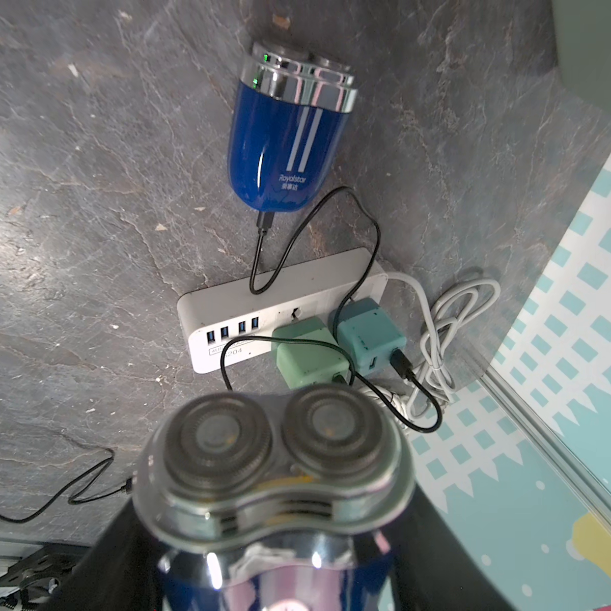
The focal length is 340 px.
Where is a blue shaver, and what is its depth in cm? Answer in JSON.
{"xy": [295, 94], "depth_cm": 14.3}
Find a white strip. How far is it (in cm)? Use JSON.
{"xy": [312, 132], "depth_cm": 15.6}
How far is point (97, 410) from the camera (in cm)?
27.2
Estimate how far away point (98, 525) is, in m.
0.409
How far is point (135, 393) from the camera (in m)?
0.278
